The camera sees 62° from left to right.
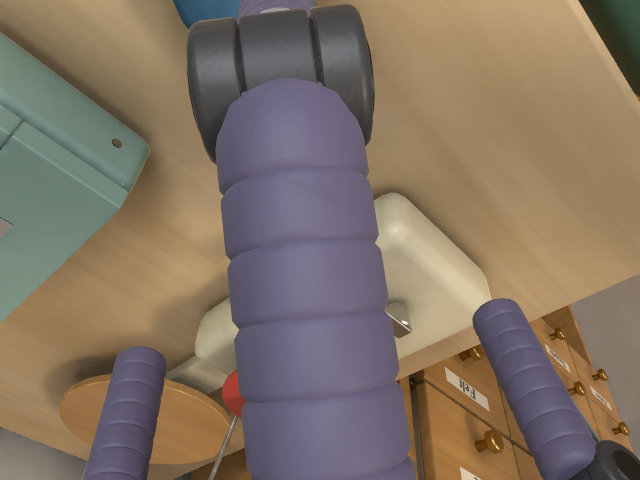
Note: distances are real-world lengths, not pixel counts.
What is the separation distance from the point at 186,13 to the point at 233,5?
0.02 meters

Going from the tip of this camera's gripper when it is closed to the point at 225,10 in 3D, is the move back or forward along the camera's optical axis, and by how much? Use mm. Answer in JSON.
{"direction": "forward", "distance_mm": 86}

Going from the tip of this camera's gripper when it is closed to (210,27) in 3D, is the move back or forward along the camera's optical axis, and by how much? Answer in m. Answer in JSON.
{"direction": "back", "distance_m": 0.085}

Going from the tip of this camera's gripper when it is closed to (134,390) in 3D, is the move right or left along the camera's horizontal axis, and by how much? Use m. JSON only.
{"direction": "left", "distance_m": 0.044}

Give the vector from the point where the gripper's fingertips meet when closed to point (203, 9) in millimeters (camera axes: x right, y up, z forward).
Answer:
(-45, 100, 87)

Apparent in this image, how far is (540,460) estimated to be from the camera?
4.56 inches

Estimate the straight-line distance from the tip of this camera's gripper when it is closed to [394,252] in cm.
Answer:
18.3

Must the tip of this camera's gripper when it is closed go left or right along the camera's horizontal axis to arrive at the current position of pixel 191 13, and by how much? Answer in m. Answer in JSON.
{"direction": "left", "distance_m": 0.051}

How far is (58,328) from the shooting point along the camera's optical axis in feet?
1.48

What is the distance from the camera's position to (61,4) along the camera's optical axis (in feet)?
0.87

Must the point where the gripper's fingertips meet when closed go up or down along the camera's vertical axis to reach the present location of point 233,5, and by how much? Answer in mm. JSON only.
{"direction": "up", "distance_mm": 100}

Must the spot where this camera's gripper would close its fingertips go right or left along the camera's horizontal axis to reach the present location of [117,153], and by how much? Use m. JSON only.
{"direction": "left", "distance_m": 0.105}

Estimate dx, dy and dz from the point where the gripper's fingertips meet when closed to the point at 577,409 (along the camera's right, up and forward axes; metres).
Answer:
(0.062, -0.035, -0.011)

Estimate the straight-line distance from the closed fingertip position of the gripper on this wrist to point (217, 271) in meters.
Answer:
0.27

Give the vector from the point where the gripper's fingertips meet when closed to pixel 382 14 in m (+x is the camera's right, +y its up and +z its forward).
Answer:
(0.033, 0.115, 0.128)

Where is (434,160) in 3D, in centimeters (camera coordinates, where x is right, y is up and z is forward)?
(6.9, 4.8, 31.9)

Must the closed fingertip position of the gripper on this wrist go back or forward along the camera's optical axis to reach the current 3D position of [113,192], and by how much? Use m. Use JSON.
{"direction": "forward", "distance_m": 0.137}

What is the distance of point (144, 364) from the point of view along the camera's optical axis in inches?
5.52
